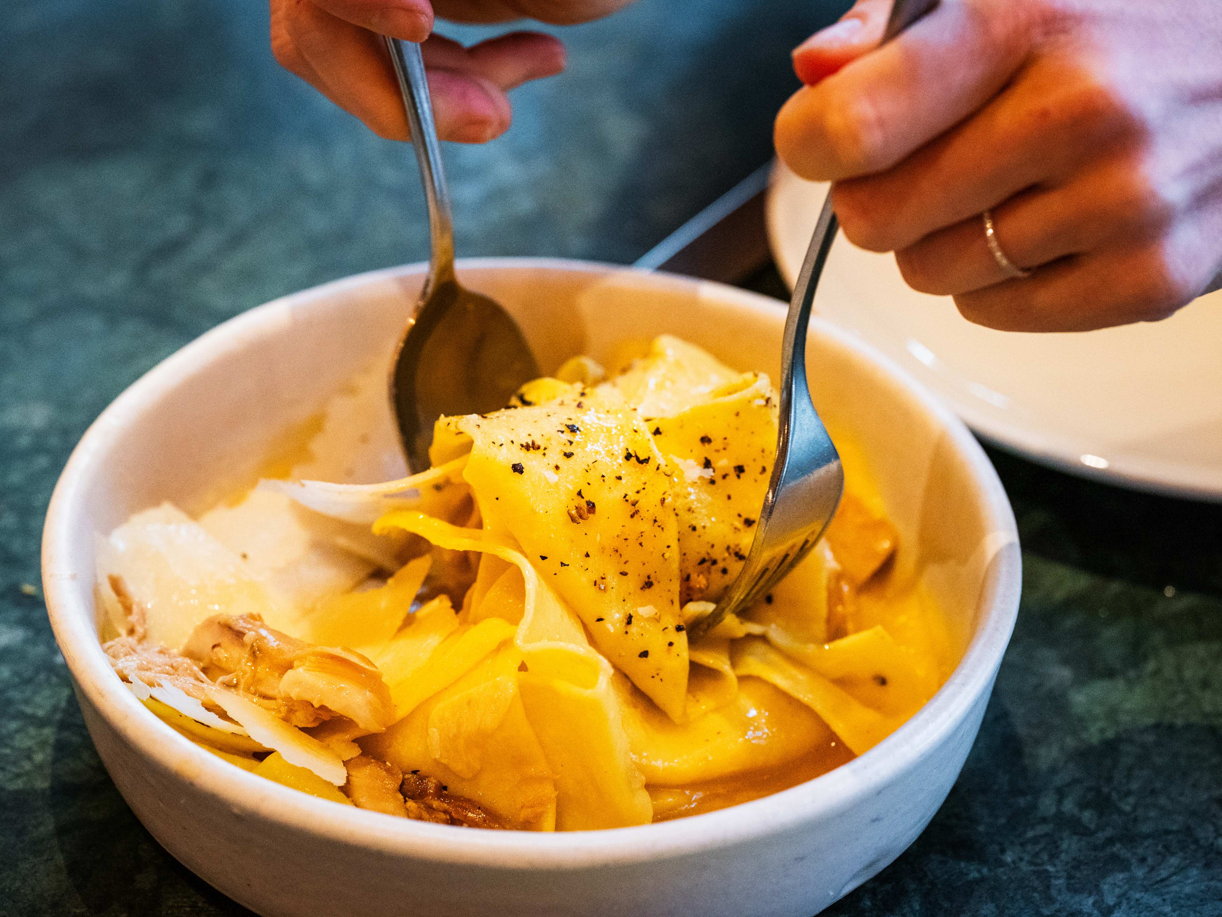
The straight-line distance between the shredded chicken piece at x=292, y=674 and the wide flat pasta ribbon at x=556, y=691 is 51 mm.
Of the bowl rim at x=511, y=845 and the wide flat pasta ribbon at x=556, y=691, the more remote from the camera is the wide flat pasta ribbon.
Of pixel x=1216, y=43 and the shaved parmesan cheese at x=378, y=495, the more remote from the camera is the shaved parmesan cheese at x=378, y=495.
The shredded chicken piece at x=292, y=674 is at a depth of 266 mm.
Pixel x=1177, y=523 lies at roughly 358 mm from the camera.
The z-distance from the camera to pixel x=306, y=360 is 344 mm.
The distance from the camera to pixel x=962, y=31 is 216 mm.
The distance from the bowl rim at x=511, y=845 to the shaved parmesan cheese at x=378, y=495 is 107 mm.
